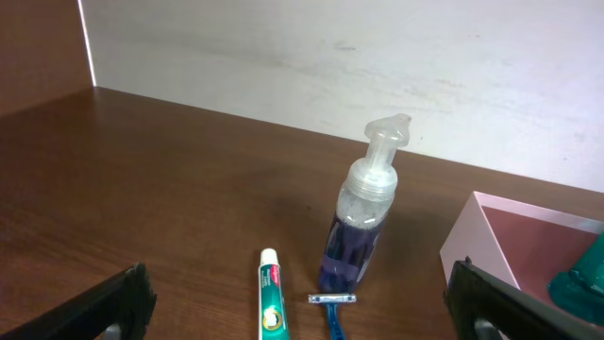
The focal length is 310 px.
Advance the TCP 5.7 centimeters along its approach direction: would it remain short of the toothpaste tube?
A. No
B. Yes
B.
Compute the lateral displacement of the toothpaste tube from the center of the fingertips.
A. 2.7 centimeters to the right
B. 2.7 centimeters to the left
B.
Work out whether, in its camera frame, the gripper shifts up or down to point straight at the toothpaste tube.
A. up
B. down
B.
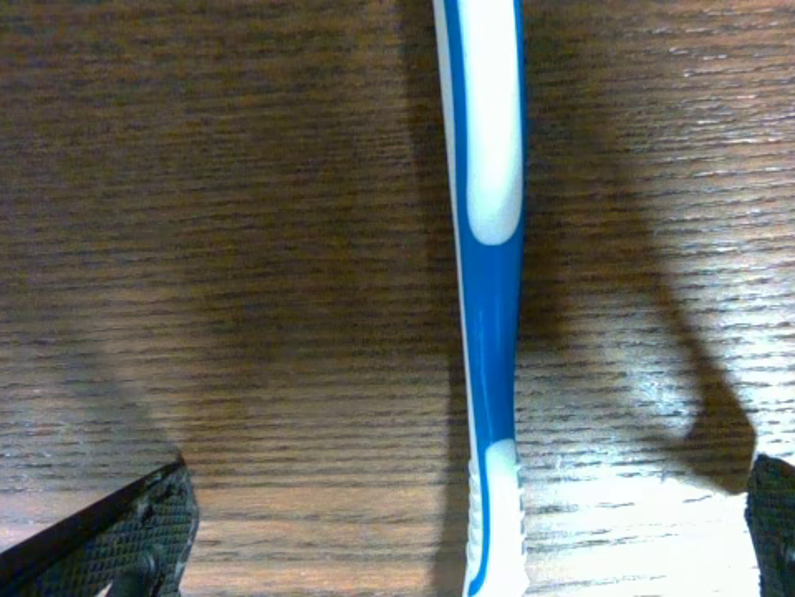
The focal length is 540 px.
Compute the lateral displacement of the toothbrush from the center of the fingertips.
0.3 centimeters to the right
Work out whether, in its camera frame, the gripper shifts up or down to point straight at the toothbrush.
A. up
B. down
A.
